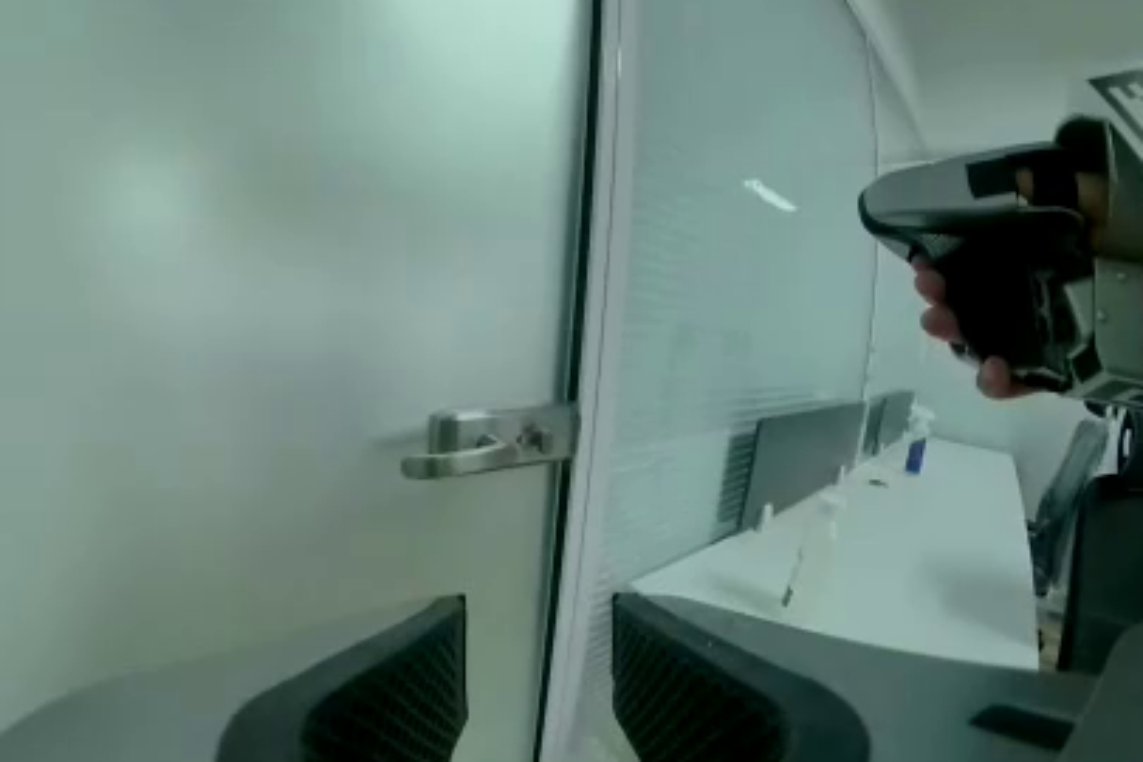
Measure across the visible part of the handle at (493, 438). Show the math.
True size ≈ 18.3 cm
Opposite edges: (421, 448), (573, 429)
Size in pixels = √((573 - 421)² + (448 - 429)²) = 153 px
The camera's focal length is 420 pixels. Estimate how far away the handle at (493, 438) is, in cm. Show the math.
Distance = focal length × true size / size in pixels = 420 × 18.3 / 153 = 50.2 cm
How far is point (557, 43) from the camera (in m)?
0.428
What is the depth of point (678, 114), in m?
0.543
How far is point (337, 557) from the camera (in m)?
0.399
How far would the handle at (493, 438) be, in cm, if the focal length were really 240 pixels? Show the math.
Distance = focal length × true size / size in pixels = 240 × 18.3 / 153 = 28.7 cm
